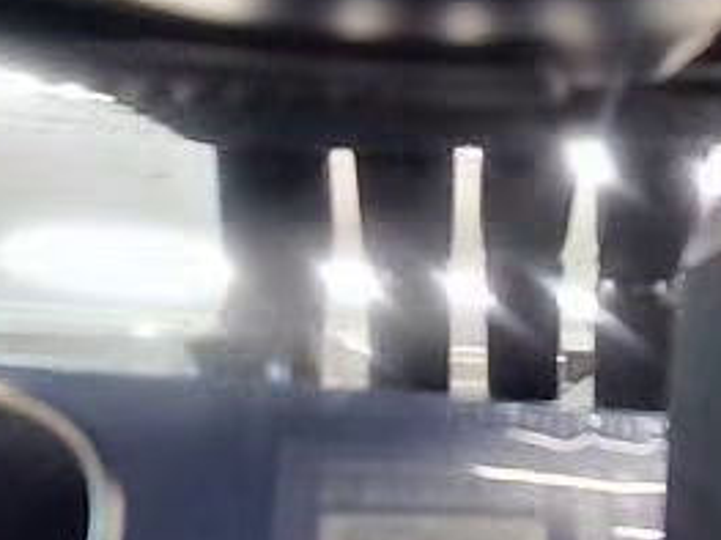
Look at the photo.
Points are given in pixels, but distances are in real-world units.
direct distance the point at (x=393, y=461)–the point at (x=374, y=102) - 3.0cm.
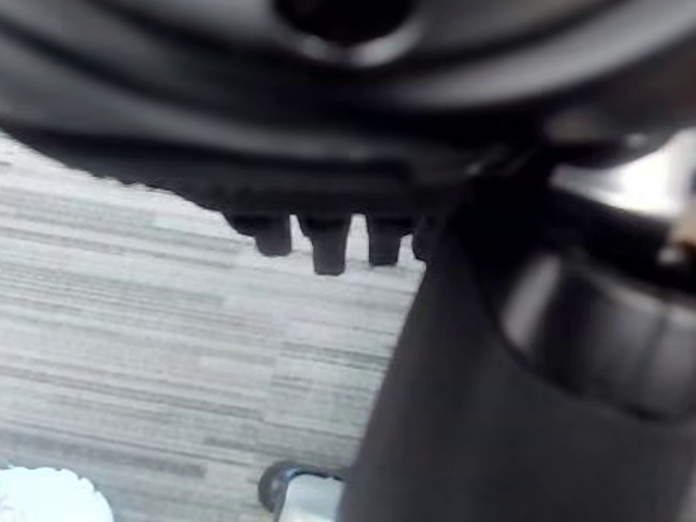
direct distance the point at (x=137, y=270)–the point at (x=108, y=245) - 6.1cm.
